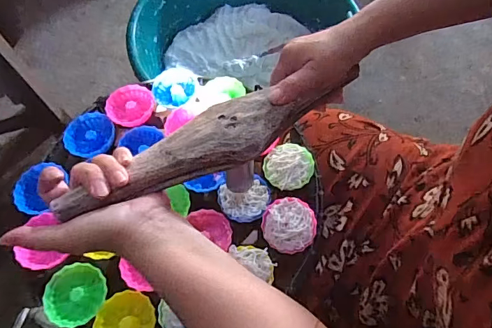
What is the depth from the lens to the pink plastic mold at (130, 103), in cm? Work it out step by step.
Edges: (105, 106), (155, 106)
Real size parallel to the image plane ≈ 7.0 cm
Size in pixels = 155 − 105 = 50 px
Focal length ≈ 400 px
Depth = focal length × real size ÷ size in pixels = 400 × 7.0 ÷ 50 = 56.0 cm
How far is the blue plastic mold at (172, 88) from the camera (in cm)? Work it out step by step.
Edges: (151, 83), (198, 83)
Real size parallel to the image plane ≈ 6.7 cm
Size in pixels = 198 − 151 = 47 px
Depth = focal length × real size ÷ size in pixels = 400 × 6.7 ÷ 47 = 57.0 cm
